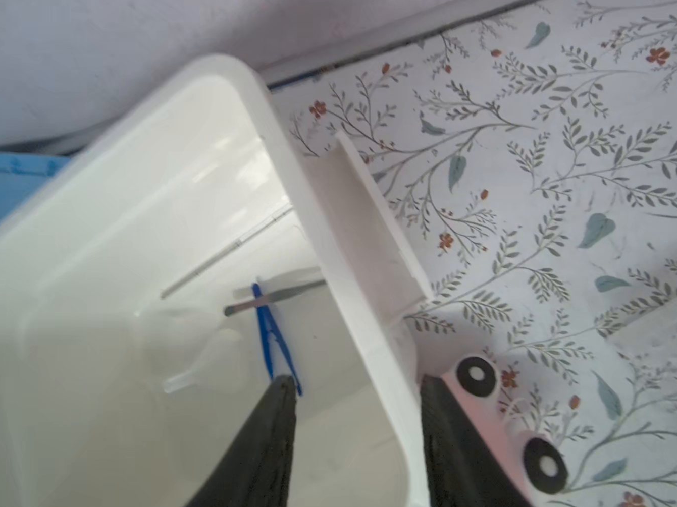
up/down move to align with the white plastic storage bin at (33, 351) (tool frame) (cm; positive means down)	16
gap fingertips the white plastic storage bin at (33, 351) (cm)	36
